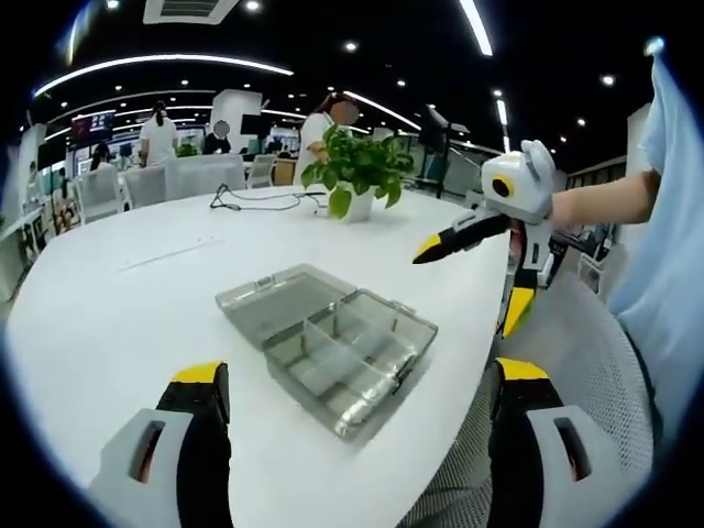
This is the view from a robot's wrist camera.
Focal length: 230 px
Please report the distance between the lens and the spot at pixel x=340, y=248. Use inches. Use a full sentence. From where the picture was taken, the spot at pixel x=340, y=248 is about 21.1 inches away.
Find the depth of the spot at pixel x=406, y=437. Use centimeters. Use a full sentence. From where the picture was taken, the spot at pixel x=406, y=437 is about 16.7 centimeters away.
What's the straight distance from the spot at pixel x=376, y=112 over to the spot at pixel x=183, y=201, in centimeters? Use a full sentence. Measured in 3D, the distance from the spot at pixel x=376, y=112 to the spot at pixel x=183, y=201 is 532.4 centimeters.
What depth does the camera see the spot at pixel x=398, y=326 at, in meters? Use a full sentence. The distance between the lens and the spot at pixel x=398, y=326 is 0.281 meters.
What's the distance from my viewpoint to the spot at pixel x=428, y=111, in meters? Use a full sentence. From the viewpoint of this photo, the spot at pixel x=428, y=111 is 1.703 meters away.
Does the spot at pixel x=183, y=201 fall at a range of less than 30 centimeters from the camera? No.
